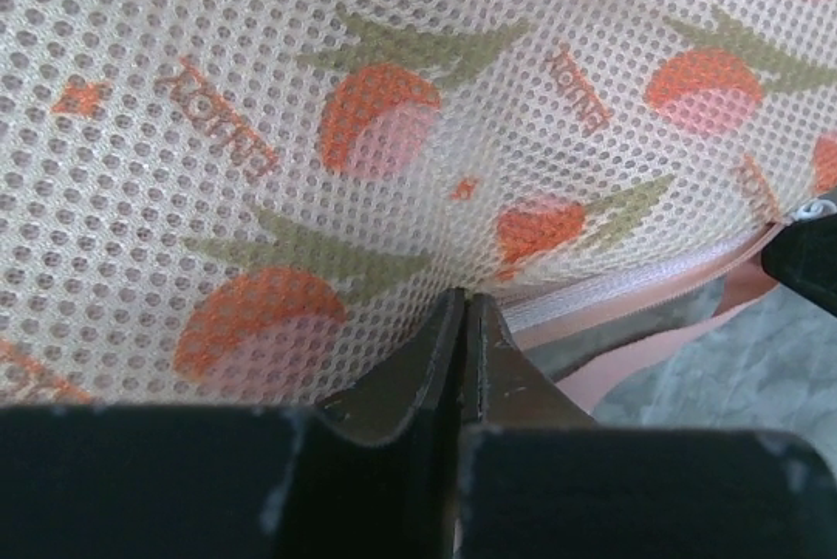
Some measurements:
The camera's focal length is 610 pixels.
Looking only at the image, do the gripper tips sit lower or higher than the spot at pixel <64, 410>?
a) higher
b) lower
a) higher
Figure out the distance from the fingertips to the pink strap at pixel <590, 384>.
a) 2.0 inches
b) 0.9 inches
a) 2.0 inches
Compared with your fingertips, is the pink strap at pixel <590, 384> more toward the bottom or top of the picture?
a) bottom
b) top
a) bottom
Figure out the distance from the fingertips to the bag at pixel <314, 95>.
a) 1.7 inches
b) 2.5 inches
b) 2.5 inches
